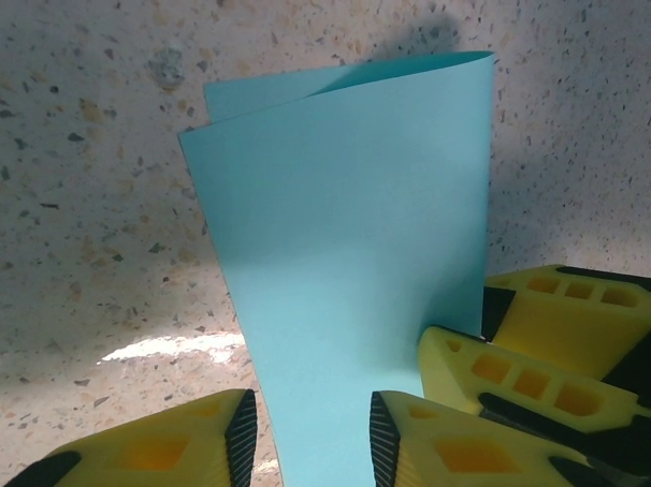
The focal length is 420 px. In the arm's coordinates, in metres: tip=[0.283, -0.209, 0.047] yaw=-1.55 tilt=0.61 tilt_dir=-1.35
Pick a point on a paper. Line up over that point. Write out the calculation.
Paper: at (350, 236)
Spot straight below the gripper: (240, 337)
Error right in the image ≈ 0.037 m
Error up in the image ≈ 0.025 m
Image right, in the arm's axes = (cos(yaw), sin(yaw)) = (cos(-1.55), sin(-1.55)) = (0.021, -1.000)
Image up, in the arm's axes = (-sin(yaw), cos(yaw)) = (1.000, 0.021)
Move = error right × image right + error up × image up = 0.037 × (0.021, -1.000) + 0.025 × (1.000, 0.021) = (0.026, -0.036) m
New position = tip + move = (0.283, -0.209) + (0.026, -0.036) = (0.309, -0.245) m
Distance to move = √(0.026² + (-0.036)²) = 0.044 m
Lined up to begin with (within 0.02 m)? 0.044 ≥ 0.02, so no
